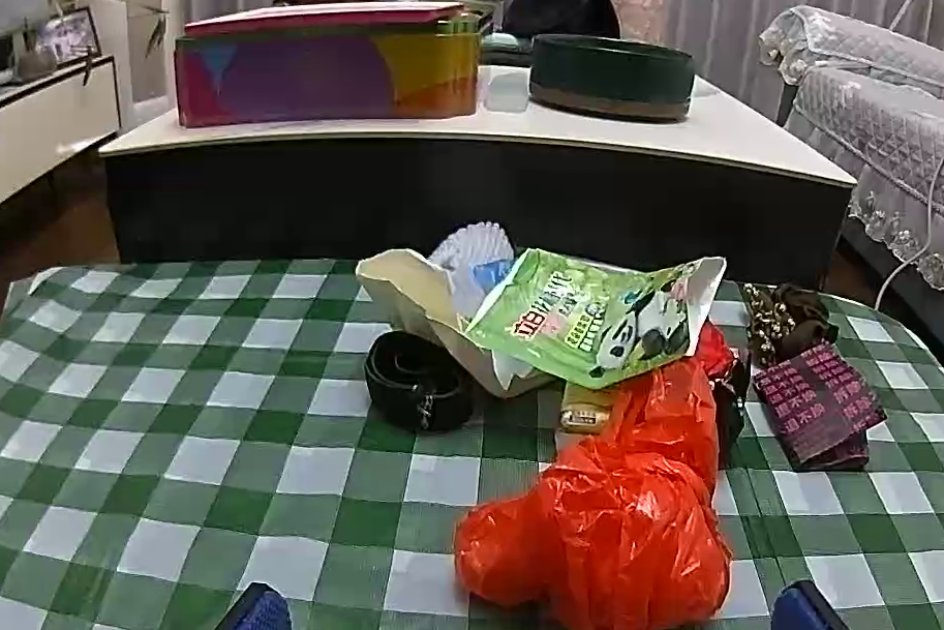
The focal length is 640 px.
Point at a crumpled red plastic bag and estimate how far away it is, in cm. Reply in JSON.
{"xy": [608, 535], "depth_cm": 19.1}
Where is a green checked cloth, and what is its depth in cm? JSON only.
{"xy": [122, 481], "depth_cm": 26.1}
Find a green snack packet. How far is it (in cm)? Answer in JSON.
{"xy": [598, 331], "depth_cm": 31.6}
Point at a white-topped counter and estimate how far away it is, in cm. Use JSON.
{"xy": [474, 140], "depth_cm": 40.3}
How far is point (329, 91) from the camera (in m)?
0.407
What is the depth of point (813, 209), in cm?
43.3
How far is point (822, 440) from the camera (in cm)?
30.5
